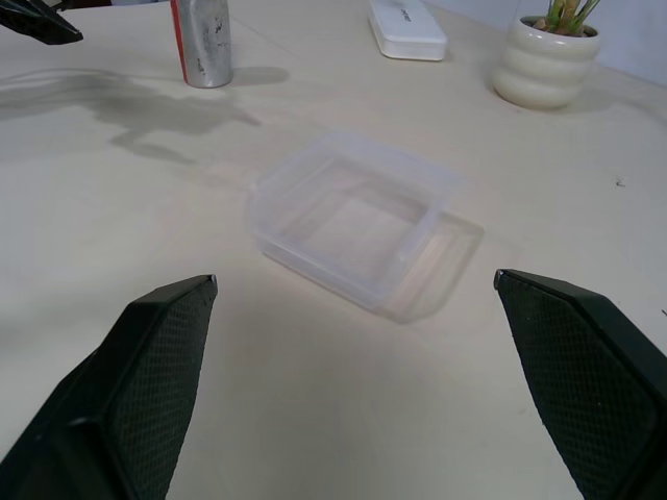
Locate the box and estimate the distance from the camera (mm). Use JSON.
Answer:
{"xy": [354, 219], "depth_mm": 309}

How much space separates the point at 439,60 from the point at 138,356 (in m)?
0.622

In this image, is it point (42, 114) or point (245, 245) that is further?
point (42, 114)

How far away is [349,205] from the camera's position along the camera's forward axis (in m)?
0.321

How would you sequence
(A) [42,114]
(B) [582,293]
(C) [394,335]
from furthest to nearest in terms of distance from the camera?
(A) [42,114], (C) [394,335], (B) [582,293]

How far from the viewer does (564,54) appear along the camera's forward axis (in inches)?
17.34

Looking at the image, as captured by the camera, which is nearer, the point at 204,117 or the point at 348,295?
the point at 348,295

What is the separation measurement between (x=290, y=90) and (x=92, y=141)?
0.215 metres

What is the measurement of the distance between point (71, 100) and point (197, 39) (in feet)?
0.462

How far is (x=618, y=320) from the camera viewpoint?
0.069m

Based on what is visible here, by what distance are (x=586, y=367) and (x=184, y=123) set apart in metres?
0.396

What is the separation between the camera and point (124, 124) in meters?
0.384

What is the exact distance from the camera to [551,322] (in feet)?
0.259

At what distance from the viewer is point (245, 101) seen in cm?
43.6

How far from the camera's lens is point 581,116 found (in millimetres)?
482

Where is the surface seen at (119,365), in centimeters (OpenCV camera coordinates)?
(-3.1, 1.8, 6.1)

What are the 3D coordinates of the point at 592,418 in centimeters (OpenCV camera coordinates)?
(4.4, 2.8, 6.7)

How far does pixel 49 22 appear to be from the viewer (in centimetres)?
28.3
